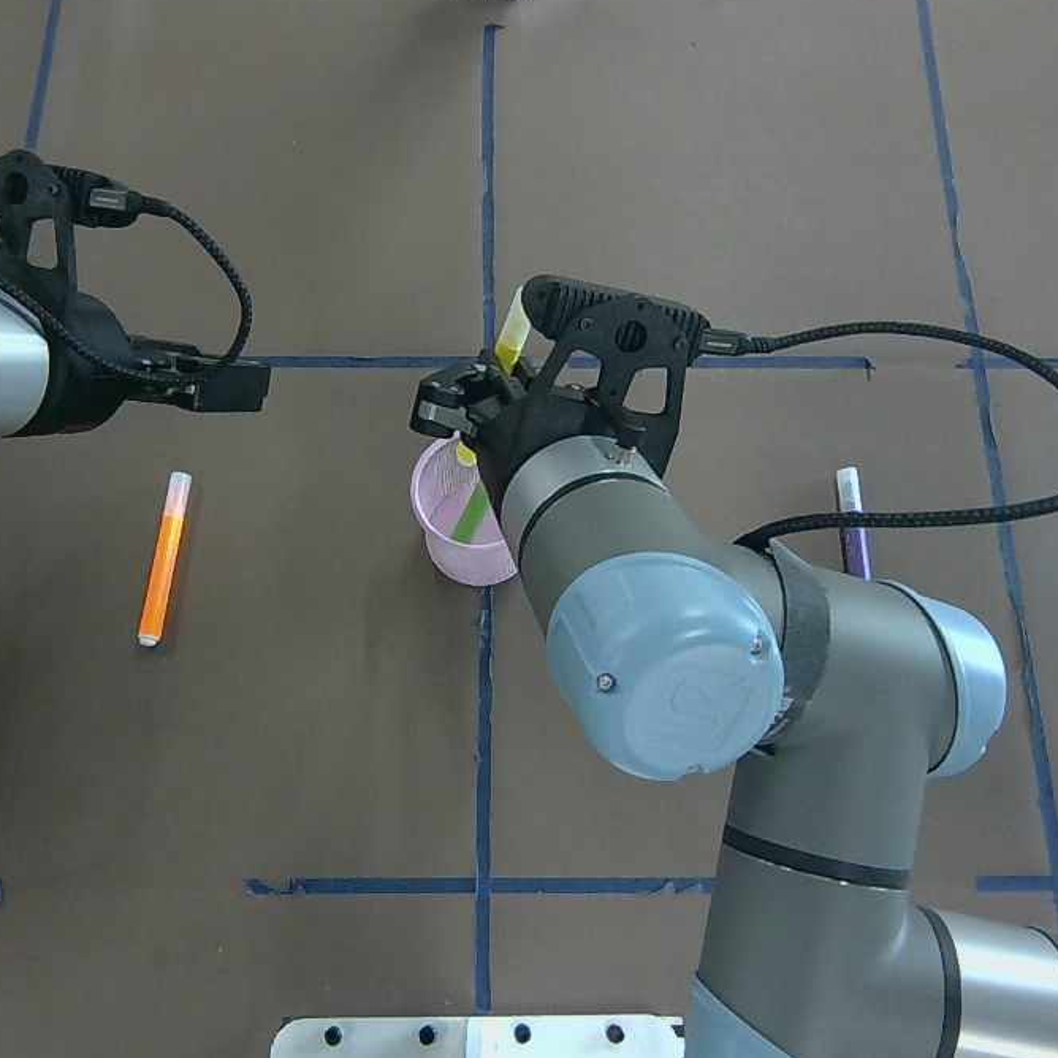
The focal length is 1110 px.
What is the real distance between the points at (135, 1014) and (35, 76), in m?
0.783
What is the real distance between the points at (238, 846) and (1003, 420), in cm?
66.5
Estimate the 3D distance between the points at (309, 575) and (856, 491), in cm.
42.3
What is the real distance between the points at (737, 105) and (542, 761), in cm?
60.1
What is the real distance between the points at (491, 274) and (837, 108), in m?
0.352
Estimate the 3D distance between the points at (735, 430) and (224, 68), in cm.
56.3
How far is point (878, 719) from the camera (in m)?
0.442
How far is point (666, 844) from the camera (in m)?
0.765
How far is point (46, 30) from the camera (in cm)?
101.4
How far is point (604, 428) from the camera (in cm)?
49.1
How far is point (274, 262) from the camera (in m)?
0.930
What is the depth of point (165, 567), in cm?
82.4
